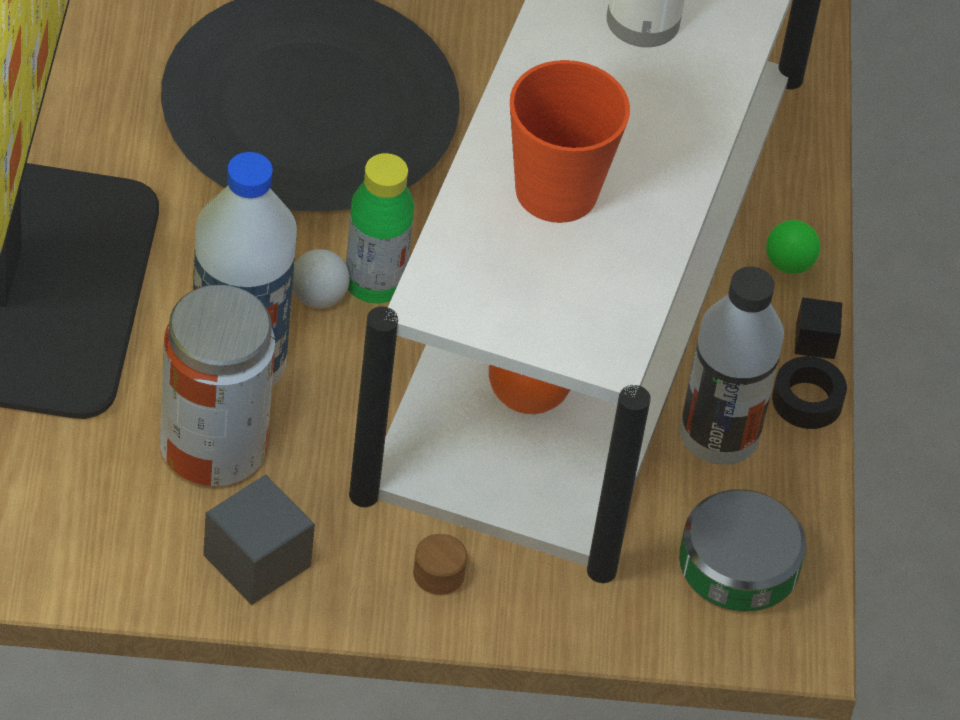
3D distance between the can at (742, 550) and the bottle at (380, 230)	0.35 meters
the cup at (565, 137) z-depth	2.76 meters
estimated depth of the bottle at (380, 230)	2.88 meters
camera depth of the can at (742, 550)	2.79 meters
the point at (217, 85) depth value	3.05 meters
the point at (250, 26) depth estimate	3.08 meters
